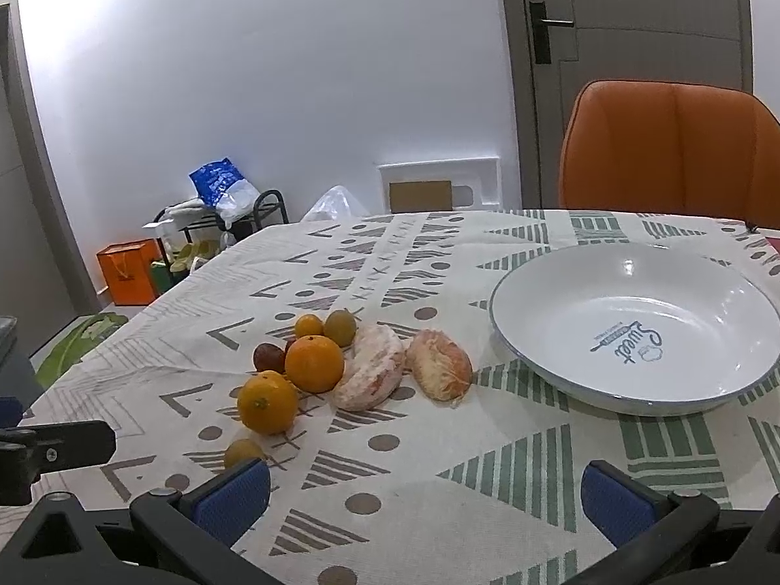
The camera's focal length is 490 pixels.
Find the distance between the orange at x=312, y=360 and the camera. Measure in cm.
approximately 32.0 cm
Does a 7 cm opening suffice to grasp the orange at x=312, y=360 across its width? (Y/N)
Y
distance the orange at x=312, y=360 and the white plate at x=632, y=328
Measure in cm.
approximately 22.8 cm
